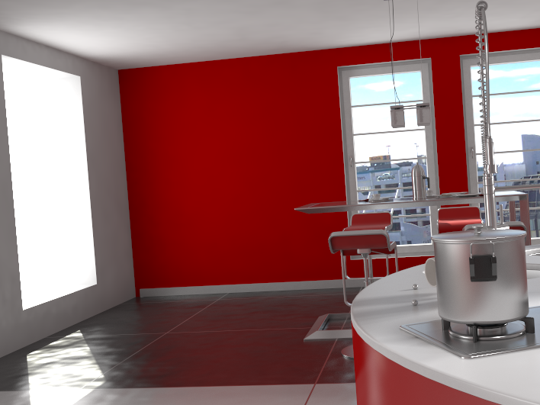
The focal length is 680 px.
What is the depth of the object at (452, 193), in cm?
554.3
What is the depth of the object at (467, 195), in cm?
502.1
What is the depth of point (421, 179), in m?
5.248
